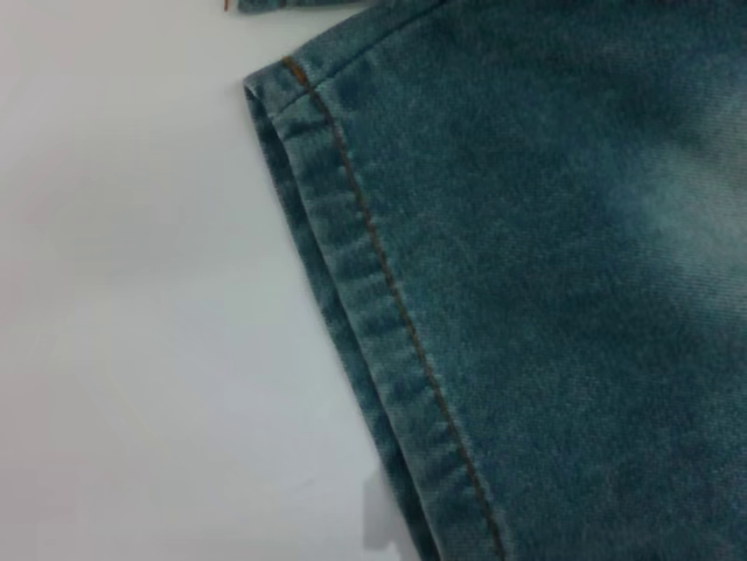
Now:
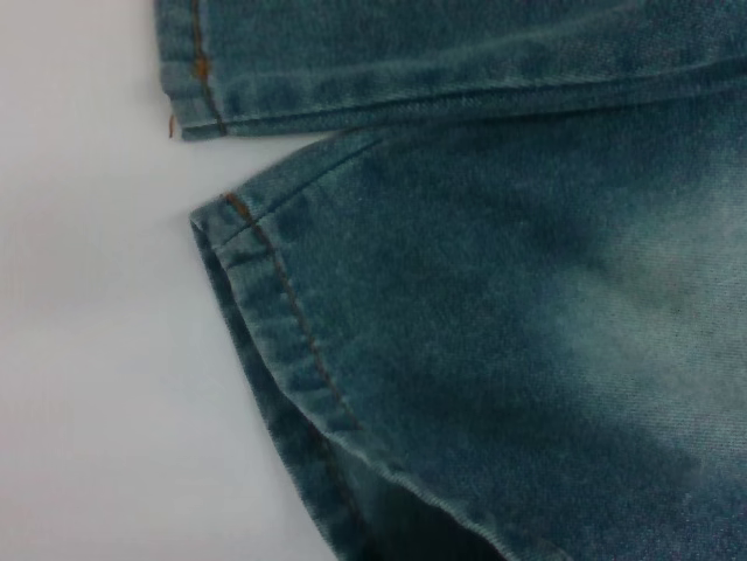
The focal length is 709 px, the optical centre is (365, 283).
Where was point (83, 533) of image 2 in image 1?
[129, 409]
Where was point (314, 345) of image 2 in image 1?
[371, 222]
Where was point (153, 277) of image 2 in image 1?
[204, 147]
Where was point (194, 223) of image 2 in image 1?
[248, 89]
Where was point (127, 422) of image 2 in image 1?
[176, 298]
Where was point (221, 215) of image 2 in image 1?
[277, 80]
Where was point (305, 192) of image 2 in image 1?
[367, 55]
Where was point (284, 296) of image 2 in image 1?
[342, 169]
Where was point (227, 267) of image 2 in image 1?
[283, 137]
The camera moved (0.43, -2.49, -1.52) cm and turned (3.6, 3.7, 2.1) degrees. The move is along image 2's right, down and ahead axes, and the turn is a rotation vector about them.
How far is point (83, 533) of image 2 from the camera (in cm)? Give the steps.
Match in image 1: (129, 409)
Lens distortion: small
Without the rotation = (129, 409) rotated by (-3.6, -3.7, -2.1) degrees = (79, 469)
Disparity in y = 469 - 533 = -64 px
Pixels from centre = 469 - 283 = 186 px
Depth = (focal length × move down - pixels from centre × move ahead) / disparity = (709 × (-2.49) - 186 × (-1.52)) / (-64) = (-1765.41 - (-282.72)) / (-64) = -1482.69 / (-64) = 23.2 cm
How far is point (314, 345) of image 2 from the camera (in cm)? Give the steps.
Match in image 1: (371, 222)
Lens distortion: small
Without the rotation = (371, 222) rotated by (-3.6, -3.7, -2.1) degrees = (324, 267)
Disparity in y = 267 - 345 = -78 px
Pixels from centre = 267 - 283 = -16 px
Depth = (focal length × move down - pixels from centre × move ahead) / disparity = (709 × (-2.49) - (-16) × (-1.52)) / (-78) = (-1765.41 - 24.32) / (-78) = -1789.73 / (-78) = 22.9 cm
